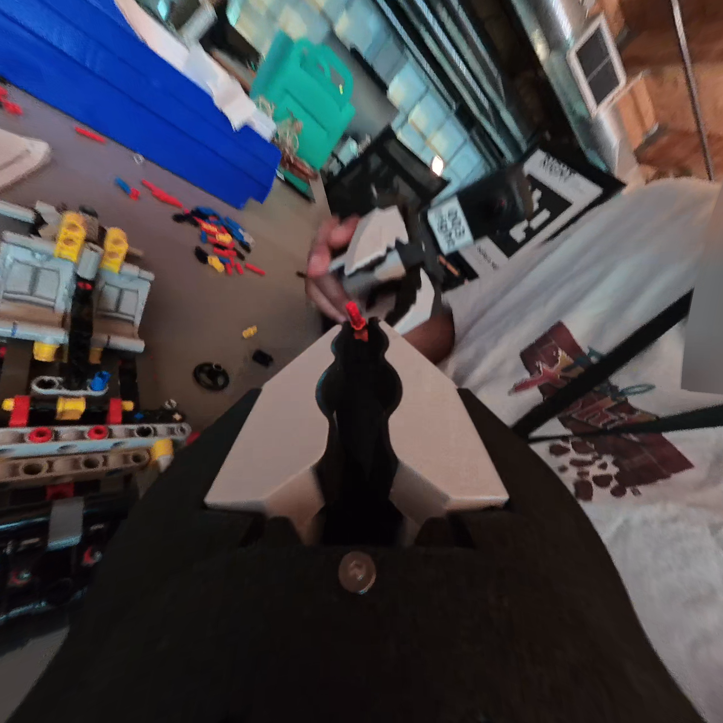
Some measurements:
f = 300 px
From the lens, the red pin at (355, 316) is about 13 cm away.
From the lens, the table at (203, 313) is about 25 cm away.
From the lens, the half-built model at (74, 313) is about 14 cm away.
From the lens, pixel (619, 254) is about 29 cm away.
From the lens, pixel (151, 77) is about 30 cm away.
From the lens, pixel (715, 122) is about 298 cm away.
